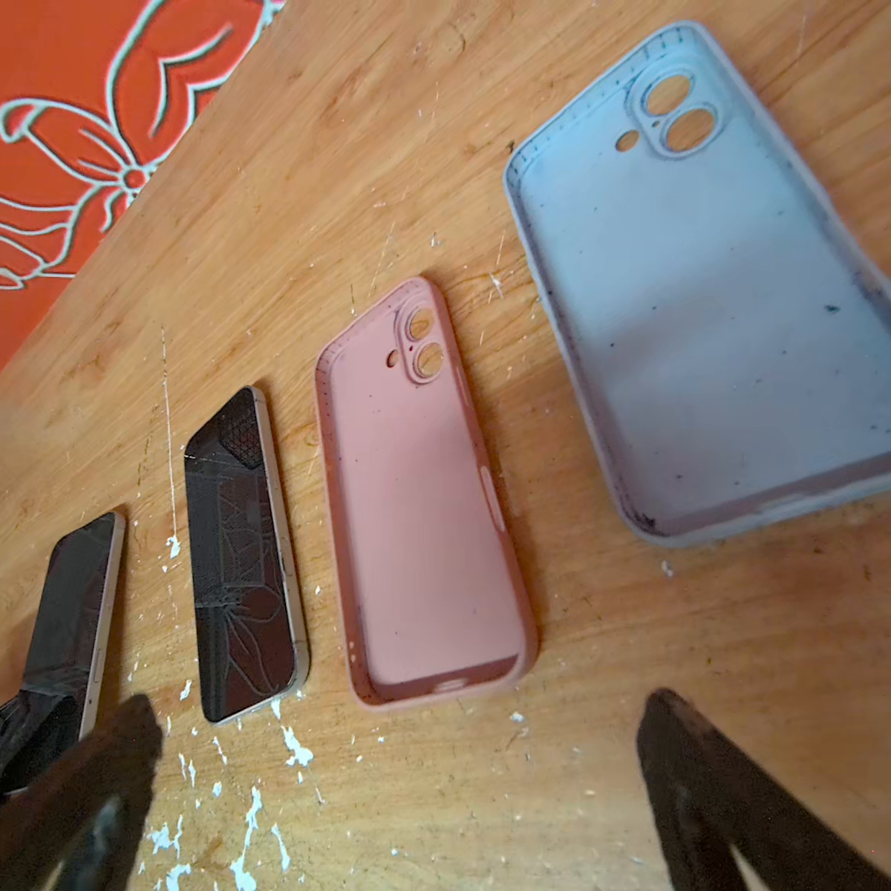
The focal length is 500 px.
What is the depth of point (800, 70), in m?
0.146
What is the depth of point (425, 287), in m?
0.210
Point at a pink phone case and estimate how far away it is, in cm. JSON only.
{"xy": [440, 632], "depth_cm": 17.4}
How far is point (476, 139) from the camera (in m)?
0.224
